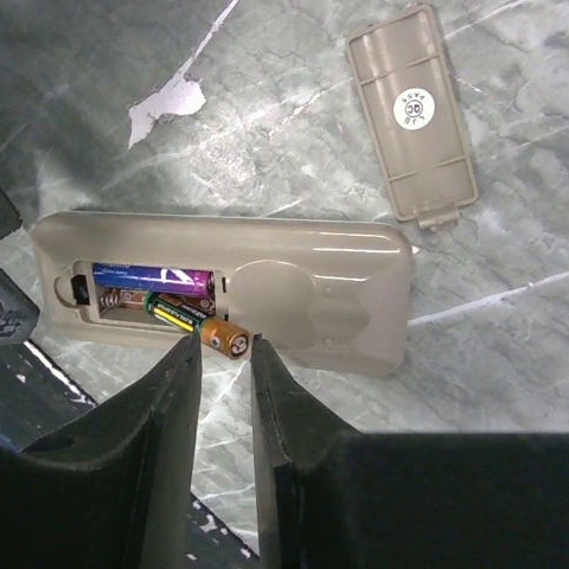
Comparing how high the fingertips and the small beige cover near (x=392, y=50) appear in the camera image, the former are lower.
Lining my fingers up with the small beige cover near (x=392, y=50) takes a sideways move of 5 centimeters right.
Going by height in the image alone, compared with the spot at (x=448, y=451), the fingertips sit higher.
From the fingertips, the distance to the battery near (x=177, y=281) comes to 3 centimeters.
